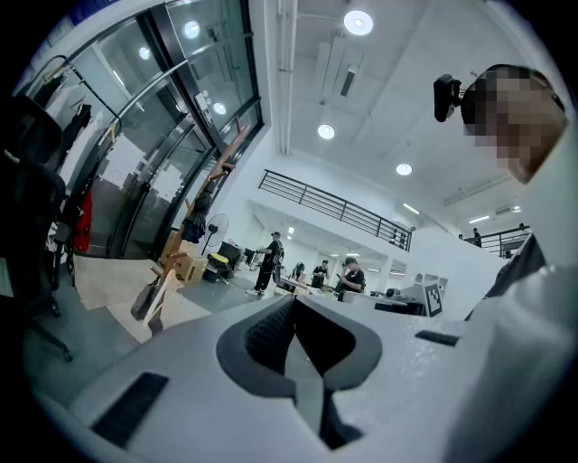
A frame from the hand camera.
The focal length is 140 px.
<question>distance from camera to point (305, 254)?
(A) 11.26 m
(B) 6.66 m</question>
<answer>B</answer>
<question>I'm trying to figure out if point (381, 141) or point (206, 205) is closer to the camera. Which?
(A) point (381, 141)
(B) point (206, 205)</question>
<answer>B</answer>
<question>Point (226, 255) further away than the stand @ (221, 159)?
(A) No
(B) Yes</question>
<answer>B</answer>
